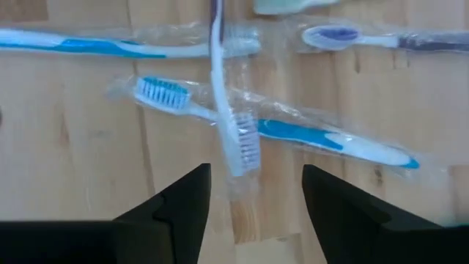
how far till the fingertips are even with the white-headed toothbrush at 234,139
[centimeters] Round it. 3 centimeters
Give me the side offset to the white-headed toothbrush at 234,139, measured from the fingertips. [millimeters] left: 11 millimeters
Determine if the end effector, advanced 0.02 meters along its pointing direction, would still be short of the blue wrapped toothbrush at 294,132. yes
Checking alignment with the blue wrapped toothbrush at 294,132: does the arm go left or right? right
